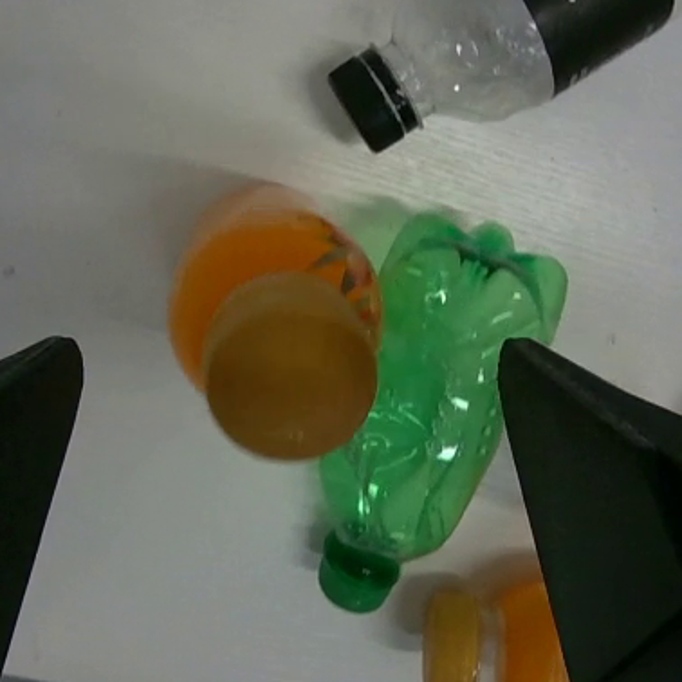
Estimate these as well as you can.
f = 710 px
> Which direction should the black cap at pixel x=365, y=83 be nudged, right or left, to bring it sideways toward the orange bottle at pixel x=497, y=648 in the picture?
right
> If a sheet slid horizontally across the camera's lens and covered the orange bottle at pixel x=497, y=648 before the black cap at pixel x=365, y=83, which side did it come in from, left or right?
right
